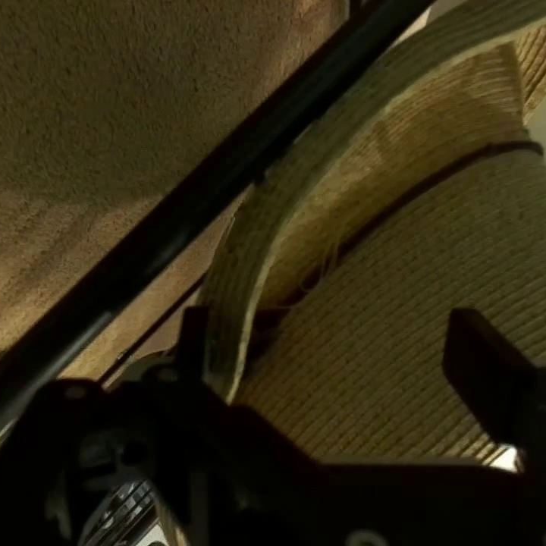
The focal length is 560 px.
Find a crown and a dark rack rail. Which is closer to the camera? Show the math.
Crown: pixel (433, 302), depth ~ 19.9 cm
Dark rack rail: pixel (113, 277), depth ~ 14.3 cm
Depths: 14.3 < 19.9
Closer: dark rack rail
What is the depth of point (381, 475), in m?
0.093
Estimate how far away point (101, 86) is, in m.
0.284
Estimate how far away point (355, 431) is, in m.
0.203
